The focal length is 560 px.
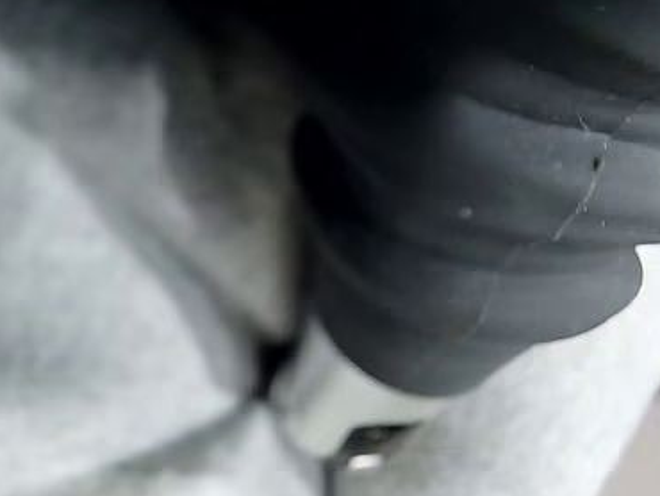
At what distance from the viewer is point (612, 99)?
0.179 feet

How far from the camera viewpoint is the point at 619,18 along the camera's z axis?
0.052m

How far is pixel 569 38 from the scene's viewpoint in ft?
0.171

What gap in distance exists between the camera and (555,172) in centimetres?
5.5

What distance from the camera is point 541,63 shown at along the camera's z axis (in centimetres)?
5.3

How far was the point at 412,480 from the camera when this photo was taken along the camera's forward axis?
0.087m

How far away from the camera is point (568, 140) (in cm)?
5.5

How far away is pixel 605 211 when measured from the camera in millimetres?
57
